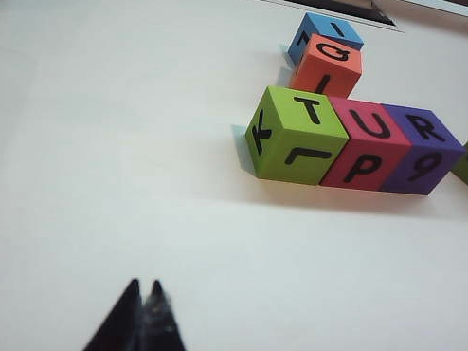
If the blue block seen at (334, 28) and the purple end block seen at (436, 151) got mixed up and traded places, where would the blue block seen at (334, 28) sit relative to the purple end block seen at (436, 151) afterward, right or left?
Right

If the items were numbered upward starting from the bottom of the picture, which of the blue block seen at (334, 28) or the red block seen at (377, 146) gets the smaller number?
The red block

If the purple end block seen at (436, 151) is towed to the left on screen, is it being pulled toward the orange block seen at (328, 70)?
Yes

